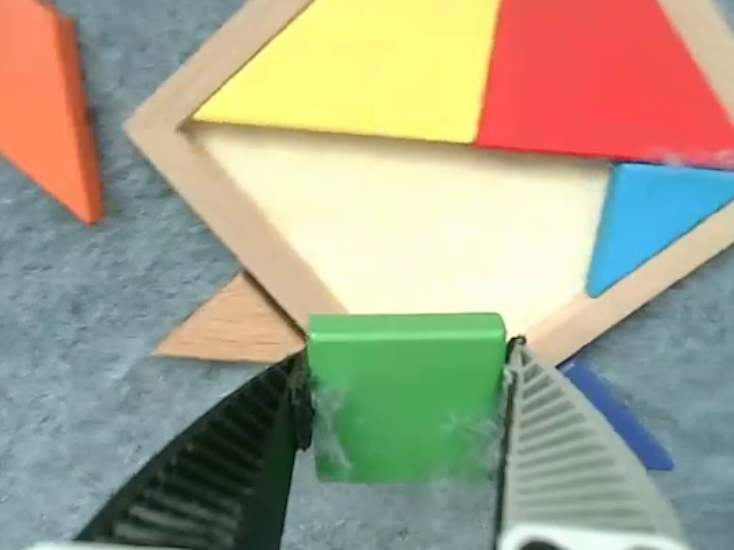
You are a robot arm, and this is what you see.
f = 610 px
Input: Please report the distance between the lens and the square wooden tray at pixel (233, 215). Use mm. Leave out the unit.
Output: 156
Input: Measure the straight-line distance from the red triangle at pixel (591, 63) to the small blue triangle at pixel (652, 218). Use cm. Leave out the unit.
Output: 4.1
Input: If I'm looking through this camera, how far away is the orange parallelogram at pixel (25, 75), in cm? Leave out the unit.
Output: 14.6
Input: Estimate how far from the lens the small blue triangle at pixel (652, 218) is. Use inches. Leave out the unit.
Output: 6.0
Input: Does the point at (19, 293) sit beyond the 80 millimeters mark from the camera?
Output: yes
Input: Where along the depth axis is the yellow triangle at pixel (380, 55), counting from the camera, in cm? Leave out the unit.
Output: 14.3
